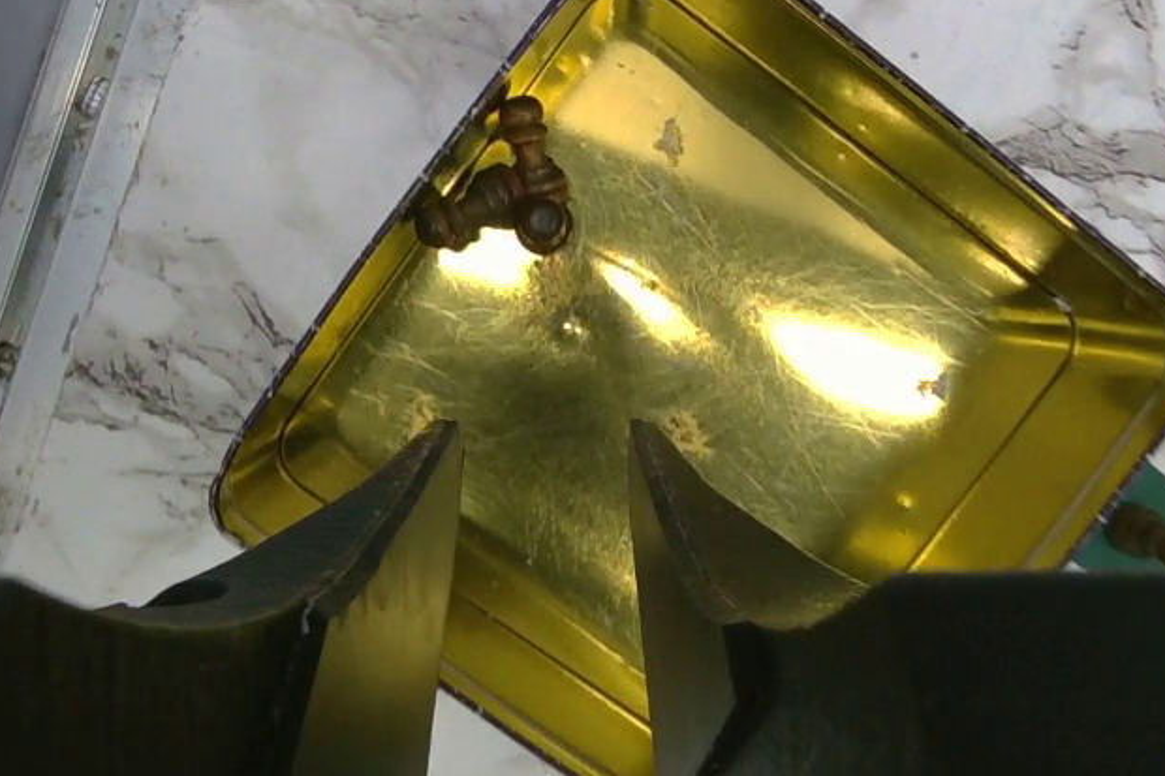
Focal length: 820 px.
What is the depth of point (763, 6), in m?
0.187
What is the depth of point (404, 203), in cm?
17.4
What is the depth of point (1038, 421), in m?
0.225
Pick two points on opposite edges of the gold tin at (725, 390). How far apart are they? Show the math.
Real size ≈ 16.9 cm
Endpoints: (483, 711), (940, 107)
Size in the image = √((940 − 483)² + (711 − 107)²) = 757 px
